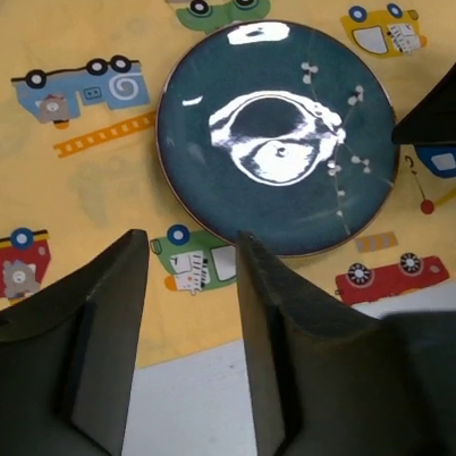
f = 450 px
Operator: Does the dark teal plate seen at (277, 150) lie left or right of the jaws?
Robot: Right.
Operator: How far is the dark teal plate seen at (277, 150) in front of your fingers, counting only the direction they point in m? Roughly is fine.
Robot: Approximately 0.20 meters.
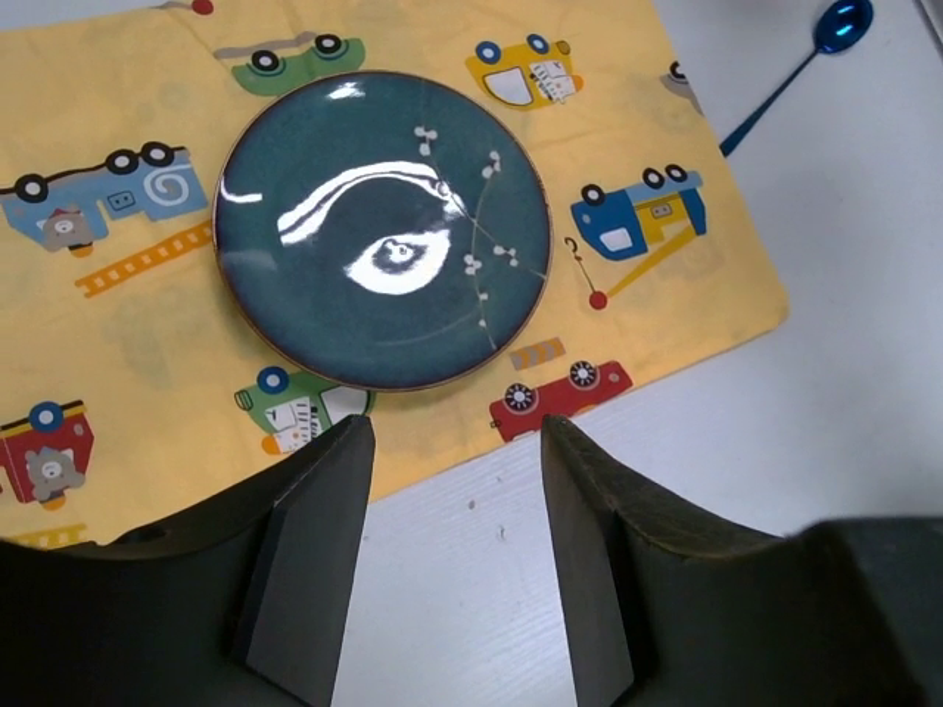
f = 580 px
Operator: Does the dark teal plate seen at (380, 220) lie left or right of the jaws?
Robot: Left.
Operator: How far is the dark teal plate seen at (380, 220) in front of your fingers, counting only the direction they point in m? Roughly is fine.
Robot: Approximately 0.24 meters.
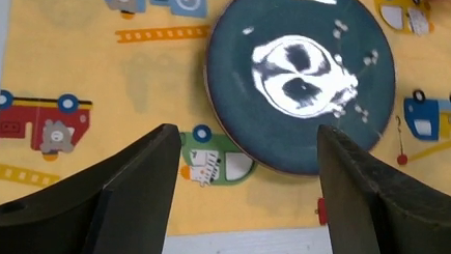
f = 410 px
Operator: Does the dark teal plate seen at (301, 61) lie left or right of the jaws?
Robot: Right.
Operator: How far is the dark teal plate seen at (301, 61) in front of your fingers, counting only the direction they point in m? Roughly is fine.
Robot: Approximately 0.22 meters.
